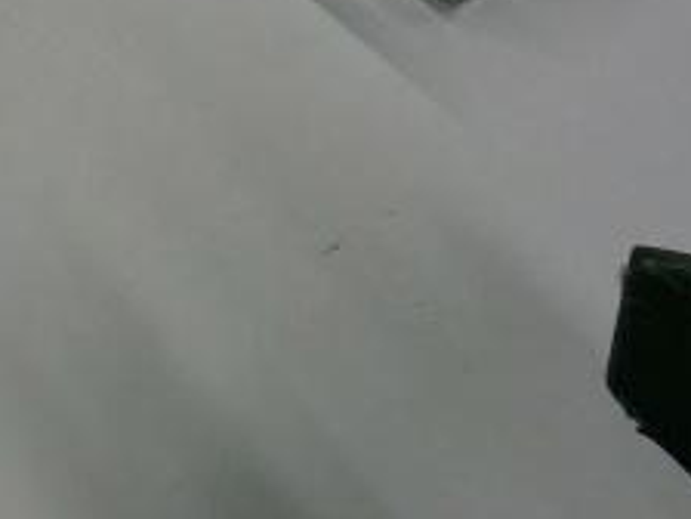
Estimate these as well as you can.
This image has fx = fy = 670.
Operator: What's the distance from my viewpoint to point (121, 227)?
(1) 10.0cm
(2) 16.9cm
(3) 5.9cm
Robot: 2
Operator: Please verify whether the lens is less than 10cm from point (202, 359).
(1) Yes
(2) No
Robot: 2
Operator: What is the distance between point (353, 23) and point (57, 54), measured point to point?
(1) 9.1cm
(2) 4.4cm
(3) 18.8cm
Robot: 1
